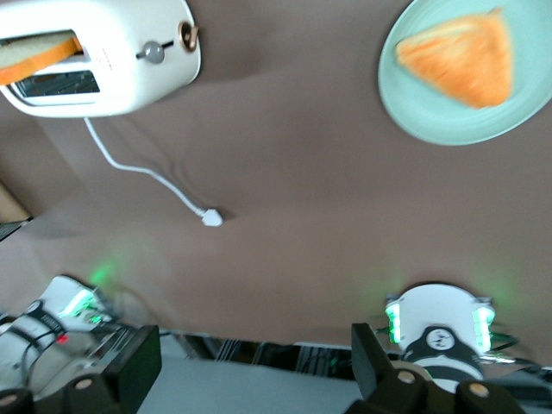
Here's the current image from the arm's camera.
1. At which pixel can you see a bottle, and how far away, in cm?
I can't tell, because I don't see any bottle.
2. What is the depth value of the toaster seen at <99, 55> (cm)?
Seen from the camera, the toaster seen at <99, 55> lies at a depth of 35.3 cm.
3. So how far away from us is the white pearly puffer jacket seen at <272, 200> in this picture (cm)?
I can't tell, because I don't see any white pearly puffer jacket.
